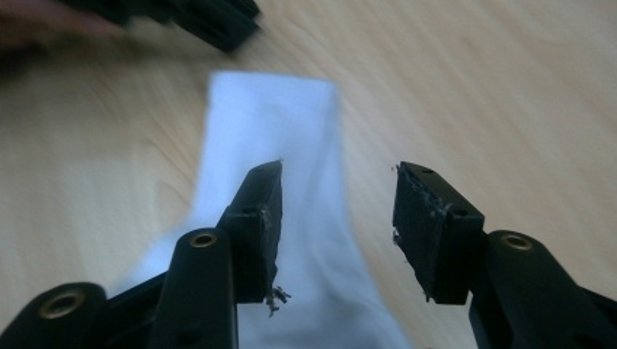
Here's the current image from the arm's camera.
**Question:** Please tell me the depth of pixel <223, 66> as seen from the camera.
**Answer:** ~8.0 inches.

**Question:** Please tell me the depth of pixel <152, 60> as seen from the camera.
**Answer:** ~7.9 inches.

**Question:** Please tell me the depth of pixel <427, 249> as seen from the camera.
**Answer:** ~3.1 inches.

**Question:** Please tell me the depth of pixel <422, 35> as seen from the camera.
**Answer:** ~8.8 inches.

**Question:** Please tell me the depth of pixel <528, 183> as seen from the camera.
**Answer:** ~7.2 inches.

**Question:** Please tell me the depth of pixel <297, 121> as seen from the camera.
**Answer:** ~7.3 inches.

